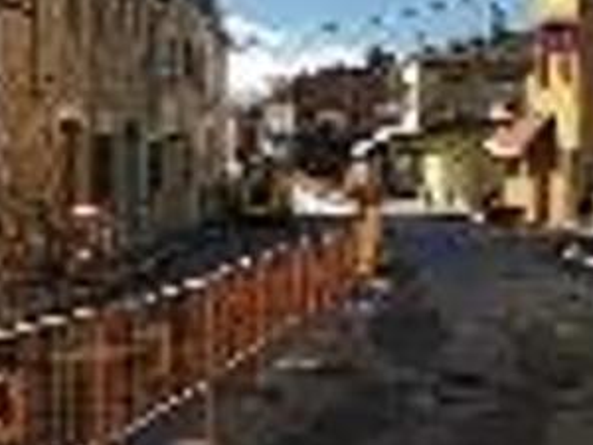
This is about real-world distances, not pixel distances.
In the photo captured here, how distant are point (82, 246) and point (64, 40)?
330 centimetres

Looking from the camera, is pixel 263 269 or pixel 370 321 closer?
pixel 263 269

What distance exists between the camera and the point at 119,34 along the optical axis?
5509 cm

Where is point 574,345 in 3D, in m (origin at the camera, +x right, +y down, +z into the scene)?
(2.77, 1.22, 30.33)

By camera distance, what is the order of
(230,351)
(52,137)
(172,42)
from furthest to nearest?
(172,42) > (52,137) > (230,351)

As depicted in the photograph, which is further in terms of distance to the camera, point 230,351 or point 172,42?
point 172,42

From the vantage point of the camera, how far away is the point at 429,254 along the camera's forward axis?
5682 cm

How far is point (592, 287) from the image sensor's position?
44.5m

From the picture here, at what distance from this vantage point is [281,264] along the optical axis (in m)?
30.5

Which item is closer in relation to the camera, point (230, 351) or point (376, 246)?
point (230, 351)

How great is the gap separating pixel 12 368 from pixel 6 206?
23.9m

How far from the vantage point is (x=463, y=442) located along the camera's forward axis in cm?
1958

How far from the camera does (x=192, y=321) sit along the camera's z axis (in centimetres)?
2180

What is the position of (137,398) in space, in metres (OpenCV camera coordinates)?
(-1.03, 1.14, 19.51)

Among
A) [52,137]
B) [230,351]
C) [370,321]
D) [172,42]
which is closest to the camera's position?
[230,351]

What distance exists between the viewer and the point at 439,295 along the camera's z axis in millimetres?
40181

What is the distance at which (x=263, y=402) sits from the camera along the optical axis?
71.8ft

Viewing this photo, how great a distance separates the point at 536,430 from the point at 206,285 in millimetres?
2759

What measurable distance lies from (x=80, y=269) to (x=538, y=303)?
23.5 feet

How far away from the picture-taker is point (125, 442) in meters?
18.3

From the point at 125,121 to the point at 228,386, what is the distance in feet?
110

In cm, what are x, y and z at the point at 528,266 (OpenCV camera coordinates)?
(399, 75, 5231)

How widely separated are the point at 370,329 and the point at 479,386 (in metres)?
7.40
